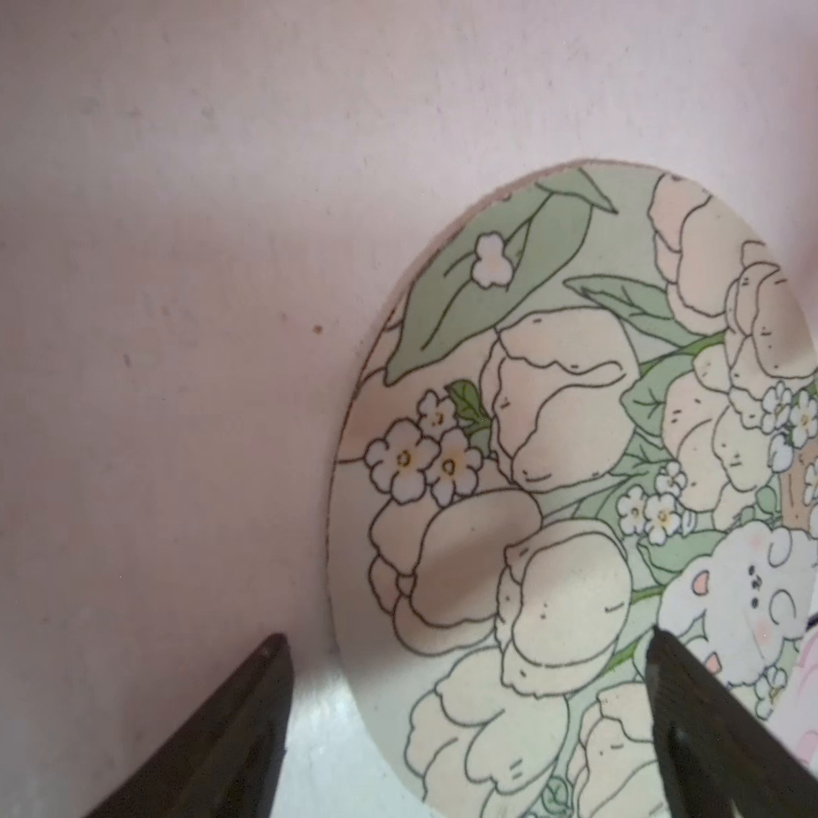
> how far do the fingers have to go forward to get to the floral coaster at <578, 484>
(A) 39 millimetres
(B) 64 millimetres
(A) 39 millimetres
> What's the left-right separation from the fingertips to the floral coaster at <578, 484>?
(A) 31 millimetres right
(B) 31 millimetres left
(A) 31 millimetres right
> How far do you have to raise or lower the gripper, in its own frame, to point straight at the floral coaster at <578, 484>? Measure in mm.
14 millimetres up
